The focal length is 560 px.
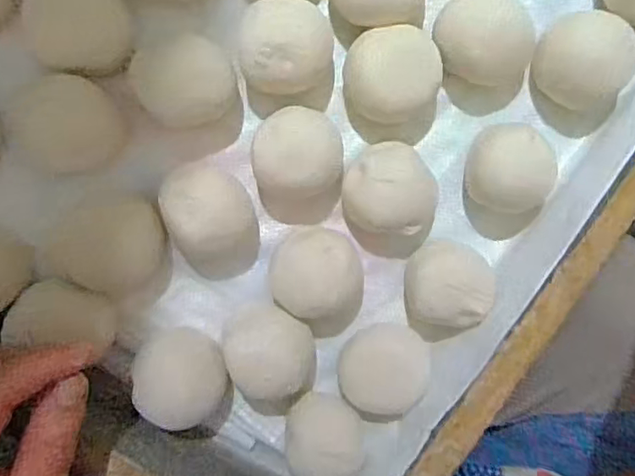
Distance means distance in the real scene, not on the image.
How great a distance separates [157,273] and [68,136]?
0.303ft

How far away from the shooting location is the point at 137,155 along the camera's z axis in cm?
32.0

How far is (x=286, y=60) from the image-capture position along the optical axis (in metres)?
0.294

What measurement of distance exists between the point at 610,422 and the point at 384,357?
0.599 feet

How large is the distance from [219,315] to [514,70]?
0.751ft

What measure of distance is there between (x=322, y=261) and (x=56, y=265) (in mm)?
150

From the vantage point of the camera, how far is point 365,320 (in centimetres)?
36.4

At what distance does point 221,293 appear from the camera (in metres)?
0.346

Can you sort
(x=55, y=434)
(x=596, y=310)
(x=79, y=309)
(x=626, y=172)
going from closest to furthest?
1. (x=55, y=434)
2. (x=626, y=172)
3. (x=79, y=309)
4. (x=596, y=310)

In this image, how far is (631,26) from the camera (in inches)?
12.31

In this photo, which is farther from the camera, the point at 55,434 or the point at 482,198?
the point at 482,198

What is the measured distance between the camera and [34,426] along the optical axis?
0.247 metres

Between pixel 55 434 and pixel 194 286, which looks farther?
pixel 194 286

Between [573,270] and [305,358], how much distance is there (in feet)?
0.534

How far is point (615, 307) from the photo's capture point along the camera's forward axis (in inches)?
15.38

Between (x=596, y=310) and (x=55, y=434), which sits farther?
(x=596, y=310)

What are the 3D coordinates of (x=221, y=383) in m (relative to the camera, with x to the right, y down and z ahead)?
(-0.055, 0.084, 0.328)

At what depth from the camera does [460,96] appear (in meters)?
0.344

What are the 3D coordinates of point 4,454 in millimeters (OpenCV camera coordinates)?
(-132, 92, 243)

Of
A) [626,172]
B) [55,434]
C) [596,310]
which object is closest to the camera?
[55,434]

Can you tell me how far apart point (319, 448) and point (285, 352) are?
0.202ft

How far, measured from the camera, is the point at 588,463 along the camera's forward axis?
0.391 metres

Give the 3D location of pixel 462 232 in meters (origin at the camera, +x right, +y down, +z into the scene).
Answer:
(0.093, -0.003, 0.358)
